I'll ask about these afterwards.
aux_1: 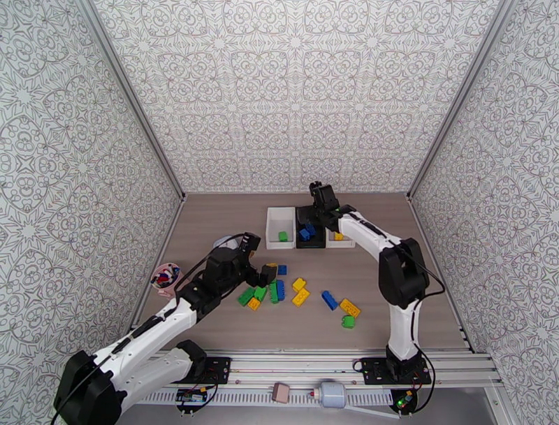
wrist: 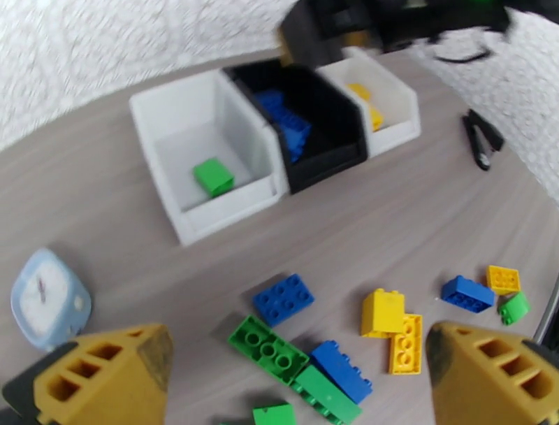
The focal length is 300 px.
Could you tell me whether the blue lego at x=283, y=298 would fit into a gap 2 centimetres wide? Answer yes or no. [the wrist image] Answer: no
